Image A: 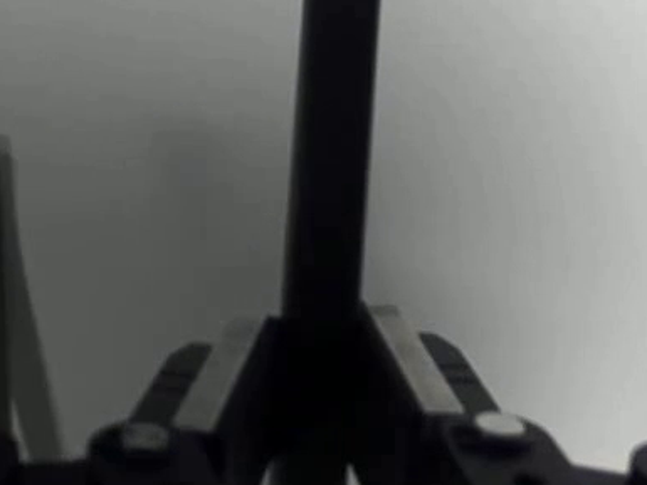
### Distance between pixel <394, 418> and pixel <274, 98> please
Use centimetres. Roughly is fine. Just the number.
14

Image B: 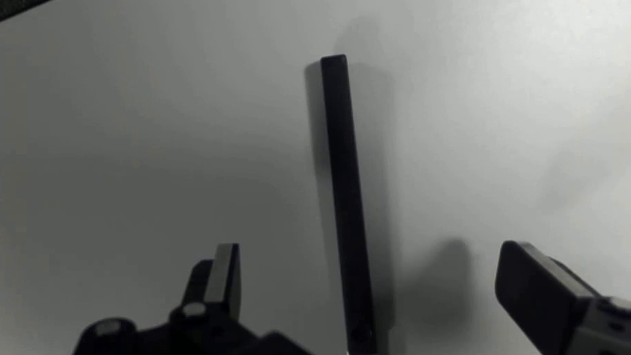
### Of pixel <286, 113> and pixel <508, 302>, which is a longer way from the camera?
pixel <286, 113>

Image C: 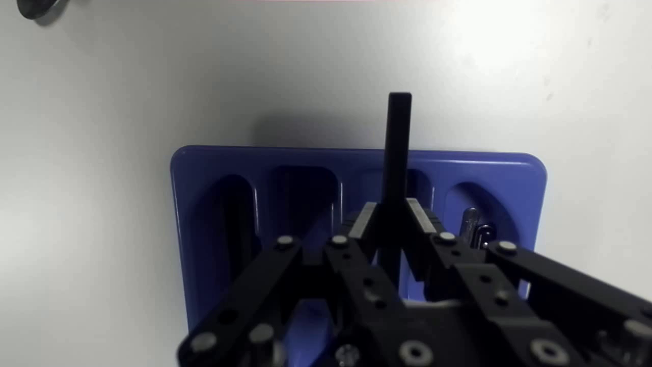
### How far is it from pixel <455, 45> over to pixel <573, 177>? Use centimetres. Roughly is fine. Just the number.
14

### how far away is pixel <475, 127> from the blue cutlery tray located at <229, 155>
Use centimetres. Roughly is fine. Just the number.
20

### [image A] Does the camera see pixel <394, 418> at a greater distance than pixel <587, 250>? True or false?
False

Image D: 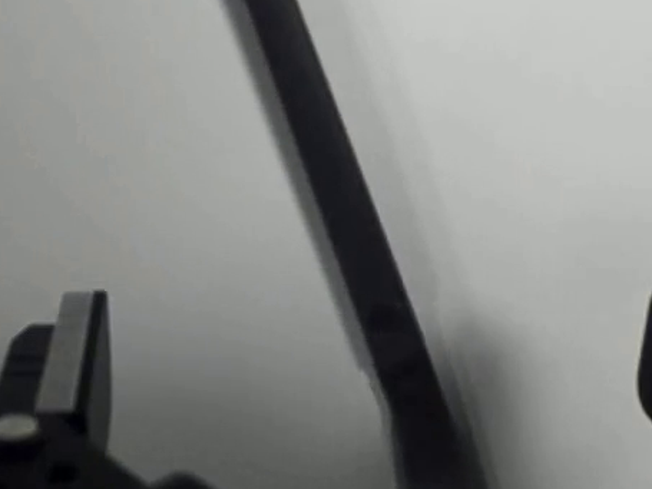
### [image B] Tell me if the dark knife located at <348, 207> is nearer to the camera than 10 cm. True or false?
False

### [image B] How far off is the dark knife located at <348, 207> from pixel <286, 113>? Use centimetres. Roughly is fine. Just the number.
4

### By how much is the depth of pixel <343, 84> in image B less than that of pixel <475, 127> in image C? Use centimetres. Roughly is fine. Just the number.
12

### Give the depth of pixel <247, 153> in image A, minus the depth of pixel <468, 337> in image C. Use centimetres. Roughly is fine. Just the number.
20

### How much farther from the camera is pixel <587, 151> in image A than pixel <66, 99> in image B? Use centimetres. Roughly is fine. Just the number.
8

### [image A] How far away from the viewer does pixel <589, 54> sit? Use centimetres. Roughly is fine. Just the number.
27

